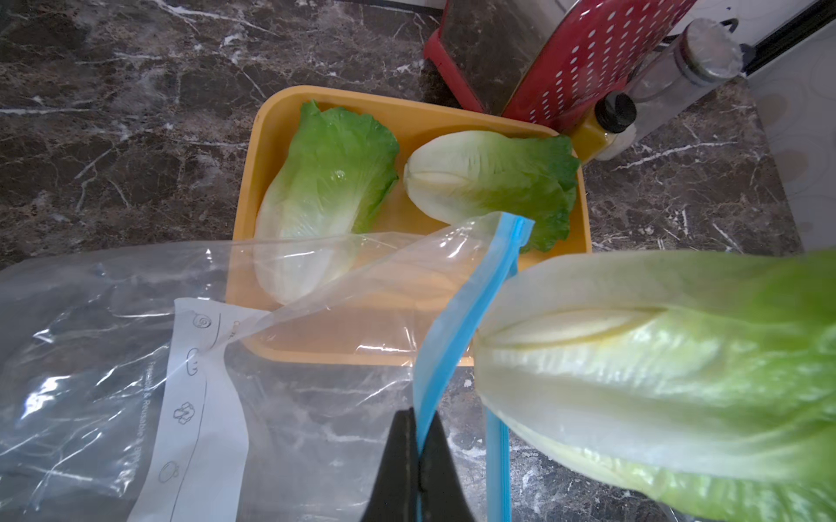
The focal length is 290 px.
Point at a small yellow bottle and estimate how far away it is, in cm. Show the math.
Position in the image: (605, 127)
Endpoints: (587, 111), (614, 139)
Apparent size = sqrt((614 - 587)^2 + (139 - 111)^2) = 39 px
Actual size ≈ 4.2 cm
Distance from the camera = focal length * actual size / apparent size = 290 * 4.2 / 39 = 31.2 cm
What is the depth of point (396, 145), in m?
0.29
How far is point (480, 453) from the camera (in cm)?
31.9
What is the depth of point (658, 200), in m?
0.45
